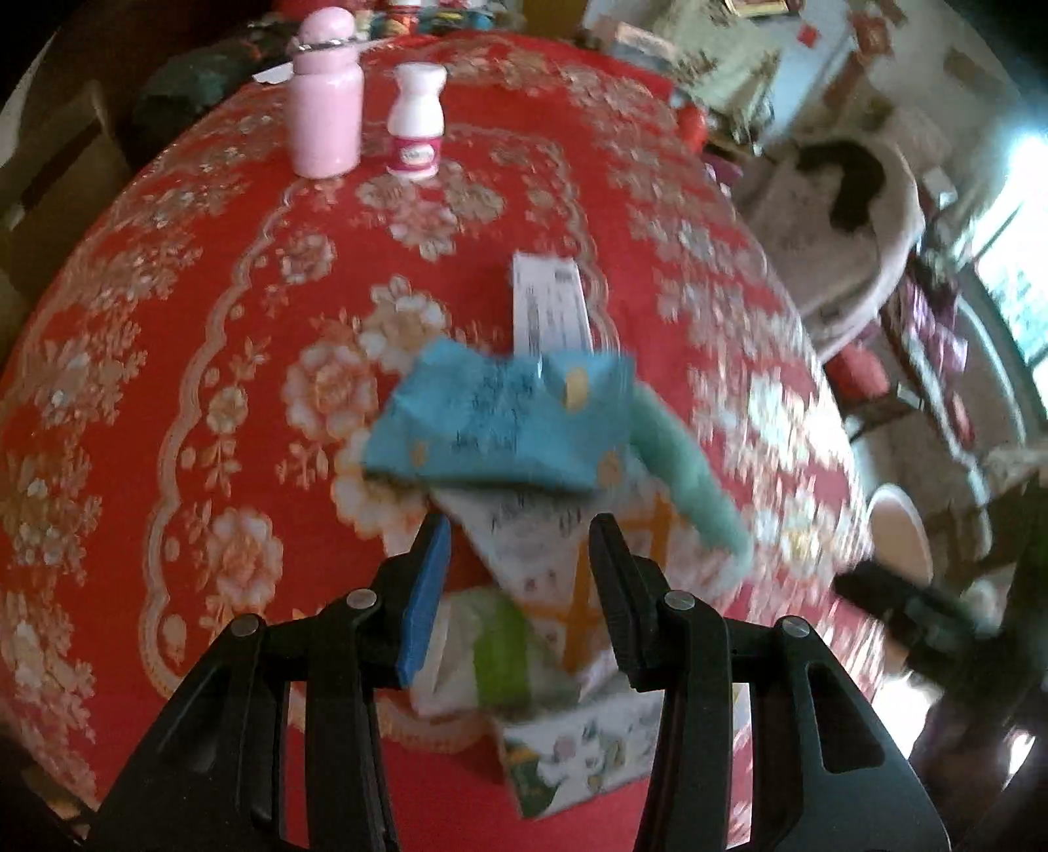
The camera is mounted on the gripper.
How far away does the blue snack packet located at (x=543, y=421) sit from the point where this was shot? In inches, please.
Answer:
Close to 7.1 inches.
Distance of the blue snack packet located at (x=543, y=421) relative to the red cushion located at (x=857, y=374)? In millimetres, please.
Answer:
1547 millimetres
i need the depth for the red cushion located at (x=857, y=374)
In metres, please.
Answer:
Roughly 1.092 metres.
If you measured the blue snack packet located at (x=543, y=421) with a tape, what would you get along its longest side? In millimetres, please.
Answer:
About 115 millimetres.
